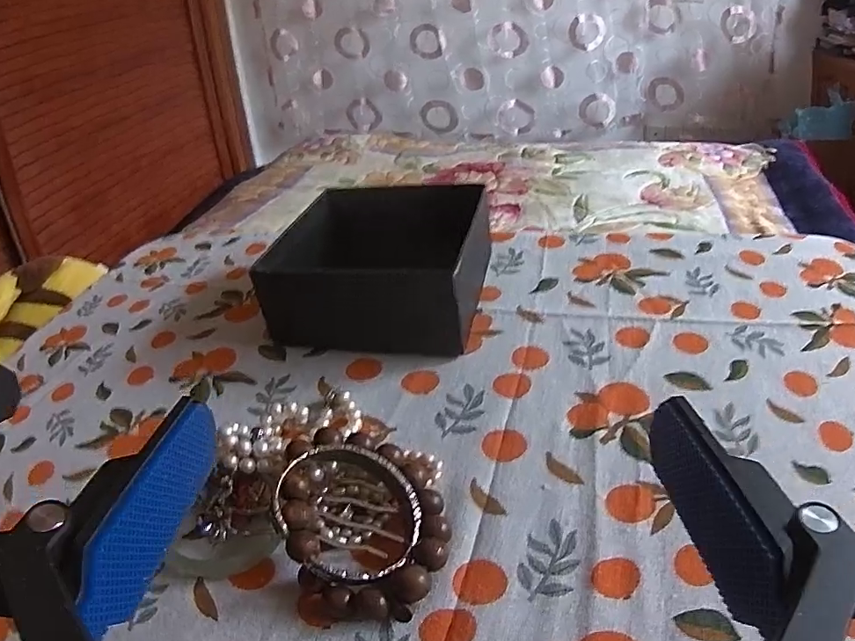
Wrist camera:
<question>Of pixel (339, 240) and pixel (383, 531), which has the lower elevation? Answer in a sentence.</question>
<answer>It's pixel (383, 531).</answer>
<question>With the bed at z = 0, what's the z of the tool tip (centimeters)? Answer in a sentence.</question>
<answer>The drop is 10 cm.</answer>
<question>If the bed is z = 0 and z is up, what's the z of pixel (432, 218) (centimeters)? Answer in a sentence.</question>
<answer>Its height is 3 cm.</answer>
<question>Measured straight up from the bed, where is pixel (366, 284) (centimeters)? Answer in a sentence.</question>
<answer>It's 5 cm up.</answer>
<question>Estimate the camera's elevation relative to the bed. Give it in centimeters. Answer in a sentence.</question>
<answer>The camera is at 20 cm.</answer>
